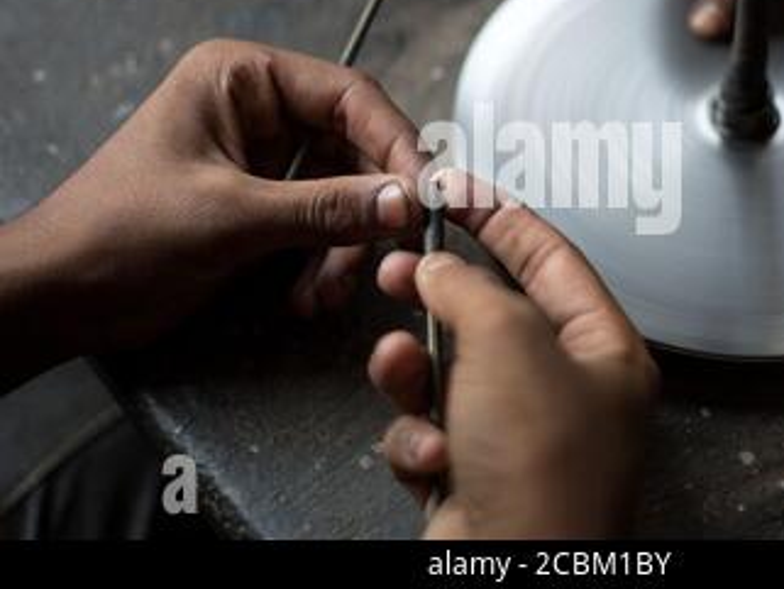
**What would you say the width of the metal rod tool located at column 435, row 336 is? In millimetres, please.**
6 millimetres

